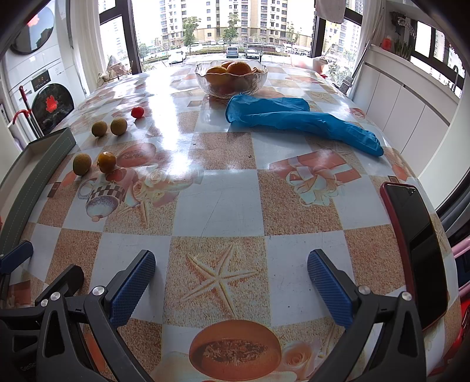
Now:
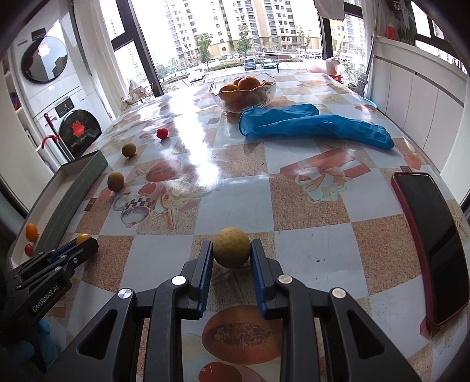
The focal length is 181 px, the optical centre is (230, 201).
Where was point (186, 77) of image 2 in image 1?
[167, 58]
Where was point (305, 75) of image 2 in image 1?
[293, 69]
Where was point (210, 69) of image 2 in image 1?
[192, 52]
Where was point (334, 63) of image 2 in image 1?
[321, 62]
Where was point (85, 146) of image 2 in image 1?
[55, 122]
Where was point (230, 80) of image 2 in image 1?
[218, 63]
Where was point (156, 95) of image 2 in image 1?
[133, 73]
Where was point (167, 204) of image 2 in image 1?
[140, 196]
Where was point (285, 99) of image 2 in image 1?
[273, 90]
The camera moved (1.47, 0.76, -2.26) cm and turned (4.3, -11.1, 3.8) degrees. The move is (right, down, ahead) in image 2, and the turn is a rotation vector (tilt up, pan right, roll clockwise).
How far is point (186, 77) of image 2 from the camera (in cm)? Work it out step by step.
Same point in image 1: (167, 58)
Lens distortion: too large to triangulate
Depth by eye ≈ 270.7 cm
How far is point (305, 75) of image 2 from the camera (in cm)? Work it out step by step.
Same point in image 1: (293, 69)
Lens distortion: too large to triangulate
Depth by eye ≈ 43.2 cm
